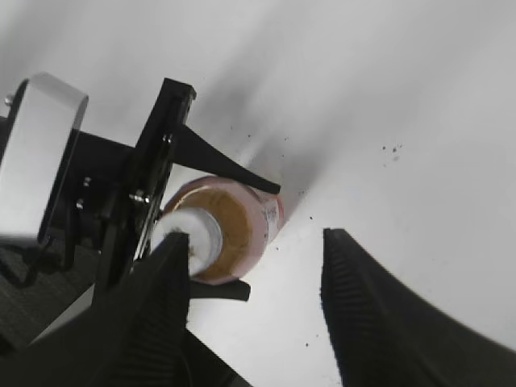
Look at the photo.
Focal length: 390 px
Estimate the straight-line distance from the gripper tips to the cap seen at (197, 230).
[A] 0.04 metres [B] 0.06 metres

[B]

